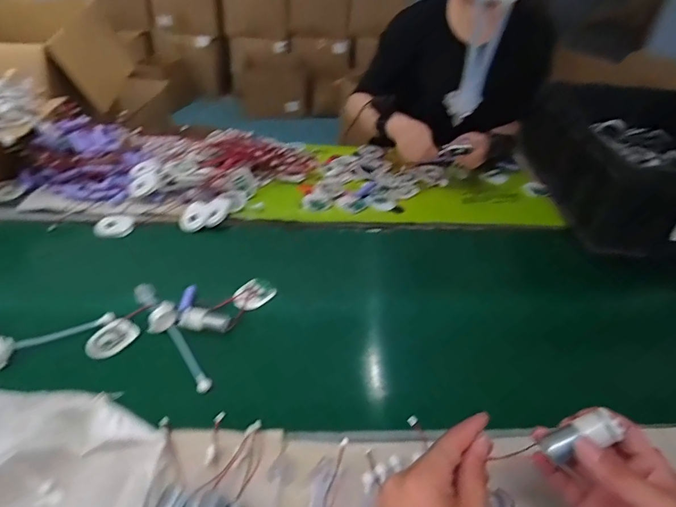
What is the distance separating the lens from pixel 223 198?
2.704ft

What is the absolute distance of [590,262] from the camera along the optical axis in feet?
2.691

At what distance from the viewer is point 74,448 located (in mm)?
440

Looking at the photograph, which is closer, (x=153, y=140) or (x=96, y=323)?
(x=96, y=323)

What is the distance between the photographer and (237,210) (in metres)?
0.829

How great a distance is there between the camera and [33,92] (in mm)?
975

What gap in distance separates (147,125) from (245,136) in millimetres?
1479

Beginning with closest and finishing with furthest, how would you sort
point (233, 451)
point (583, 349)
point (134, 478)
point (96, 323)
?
point (134, 478) → point (233, 451) → point (96, 323) → point (583, 349)

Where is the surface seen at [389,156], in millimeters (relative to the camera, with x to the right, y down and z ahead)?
(125, -233, 1056)

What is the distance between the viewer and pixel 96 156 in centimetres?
88.8

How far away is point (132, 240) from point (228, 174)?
0.265 m

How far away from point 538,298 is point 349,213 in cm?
48.5

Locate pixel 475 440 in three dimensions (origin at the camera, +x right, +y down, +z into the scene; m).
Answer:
(0.108, 0.147, 0.346)

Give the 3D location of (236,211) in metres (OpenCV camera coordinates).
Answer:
(-0.192, -0.080, 0.826)

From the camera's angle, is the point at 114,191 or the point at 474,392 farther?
the point at 474,392

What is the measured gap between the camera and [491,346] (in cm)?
117.7

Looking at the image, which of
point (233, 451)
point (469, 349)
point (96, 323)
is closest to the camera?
point (233, 451)

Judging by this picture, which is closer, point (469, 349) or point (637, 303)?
point (637, 303)

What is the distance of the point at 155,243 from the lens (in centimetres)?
93.7

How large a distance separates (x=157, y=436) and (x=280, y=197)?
53.1 centimetres

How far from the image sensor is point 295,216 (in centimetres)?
84.2

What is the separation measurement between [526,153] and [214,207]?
0.784 metres

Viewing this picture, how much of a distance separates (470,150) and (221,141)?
0.534m
